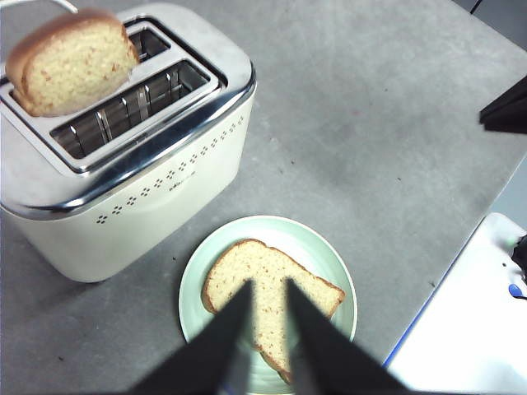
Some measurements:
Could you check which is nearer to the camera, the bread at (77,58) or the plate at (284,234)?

the bread

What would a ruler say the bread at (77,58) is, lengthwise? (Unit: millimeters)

103 mm

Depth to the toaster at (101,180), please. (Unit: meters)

0.278 m

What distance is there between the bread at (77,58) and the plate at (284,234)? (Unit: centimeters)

30.0 cm

